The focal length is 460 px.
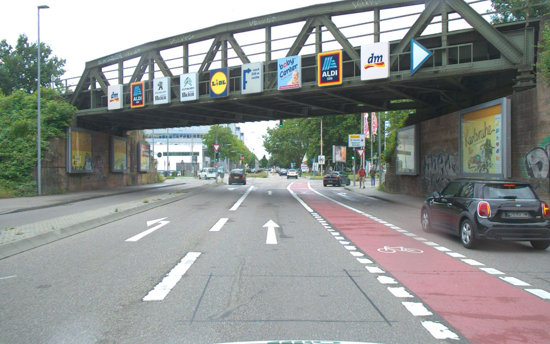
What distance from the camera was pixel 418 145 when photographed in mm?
26662

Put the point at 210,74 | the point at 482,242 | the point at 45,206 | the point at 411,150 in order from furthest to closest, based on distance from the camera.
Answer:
the point at 411,150, the point at 210,74, the point at 45,206, the point at 482,242

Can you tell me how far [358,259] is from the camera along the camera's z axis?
8.14 meters

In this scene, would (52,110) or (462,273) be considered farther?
(52,110)

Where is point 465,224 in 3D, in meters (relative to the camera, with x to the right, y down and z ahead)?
(3.89, 1.10, 9.70)

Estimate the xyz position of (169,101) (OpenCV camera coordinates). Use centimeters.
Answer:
(-637, -376, 2676)

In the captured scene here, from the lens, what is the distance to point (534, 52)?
16800mm

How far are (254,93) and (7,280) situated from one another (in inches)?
709

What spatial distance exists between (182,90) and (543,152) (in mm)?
18340

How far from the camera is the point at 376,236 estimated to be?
11.2 meters

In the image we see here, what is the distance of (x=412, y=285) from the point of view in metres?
6.39

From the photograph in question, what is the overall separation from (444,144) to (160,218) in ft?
49.5

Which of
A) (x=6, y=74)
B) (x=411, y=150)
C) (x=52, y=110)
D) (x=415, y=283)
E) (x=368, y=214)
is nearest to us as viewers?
(x=415, y=283)

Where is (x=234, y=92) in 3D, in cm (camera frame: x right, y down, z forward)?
(-251, -407, 2570)

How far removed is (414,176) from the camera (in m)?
27.6

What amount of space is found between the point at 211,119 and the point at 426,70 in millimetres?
21415

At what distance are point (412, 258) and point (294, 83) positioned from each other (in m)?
14.8

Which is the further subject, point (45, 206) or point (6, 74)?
point (6, 74)

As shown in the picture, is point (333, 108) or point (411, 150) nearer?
point (411, 150)

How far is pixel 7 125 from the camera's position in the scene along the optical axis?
98.2 feet

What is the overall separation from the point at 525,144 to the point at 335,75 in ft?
27.6

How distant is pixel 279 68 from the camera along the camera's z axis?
22.5m

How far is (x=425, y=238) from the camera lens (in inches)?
429
